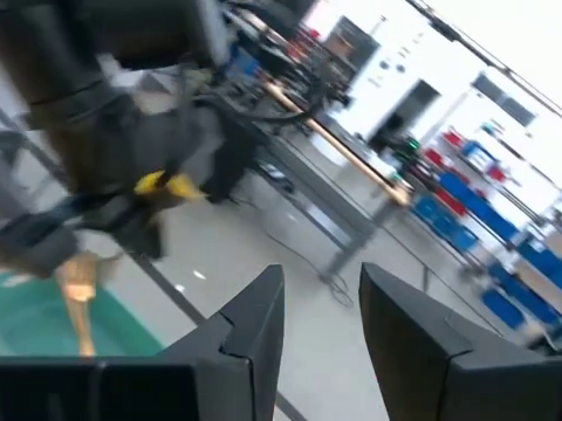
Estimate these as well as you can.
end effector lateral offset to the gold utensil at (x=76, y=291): 0.24 m to the left.
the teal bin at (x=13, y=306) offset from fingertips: 0.30 m to the left, 0.17 m down, 0.23 m forward.
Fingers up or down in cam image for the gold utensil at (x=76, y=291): Down.
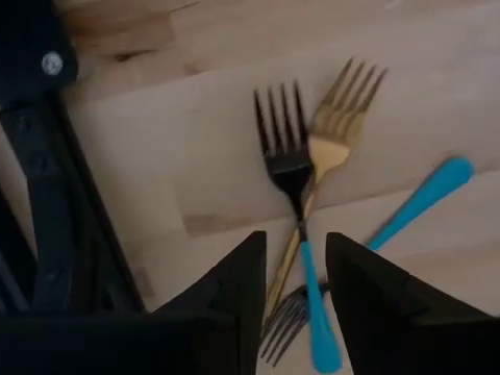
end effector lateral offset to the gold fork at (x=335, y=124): 0.03 m to the right.
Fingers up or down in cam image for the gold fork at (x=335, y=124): Up.
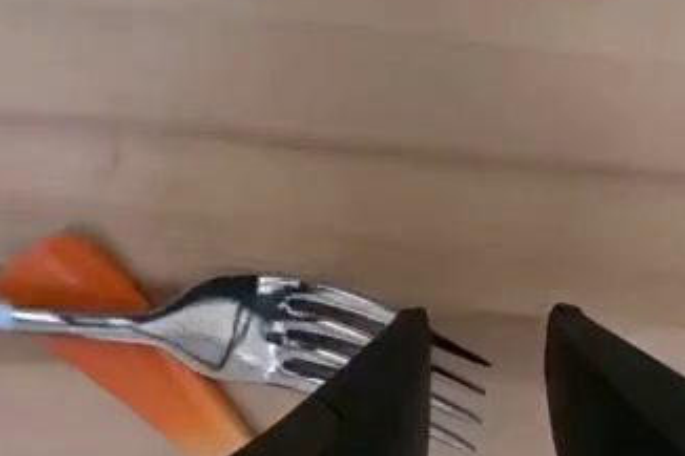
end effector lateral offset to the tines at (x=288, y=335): 0.04 m to the left.
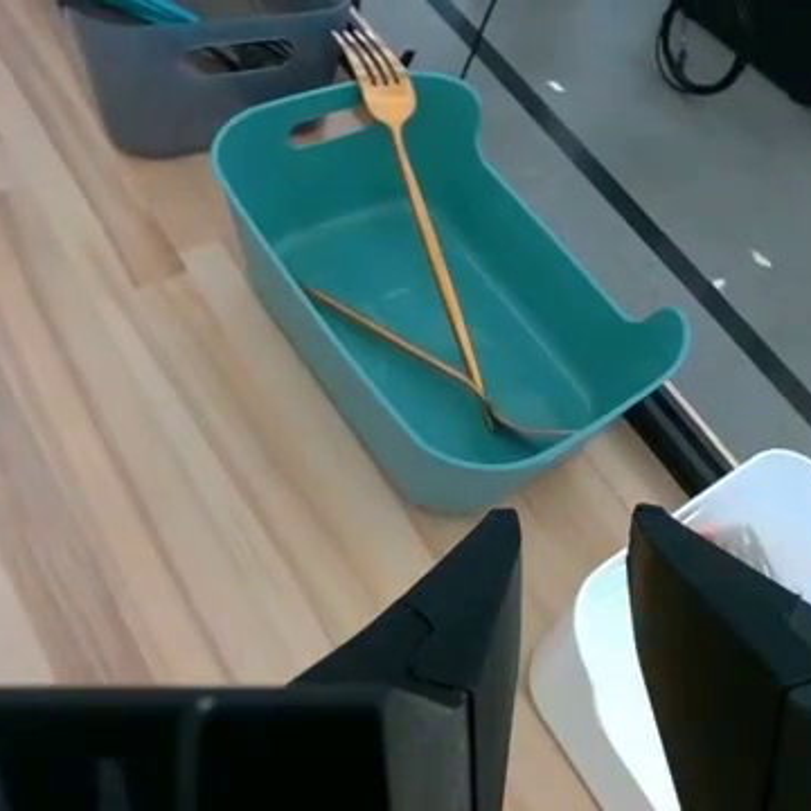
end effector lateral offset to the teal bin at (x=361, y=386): 0.07 m to the left.
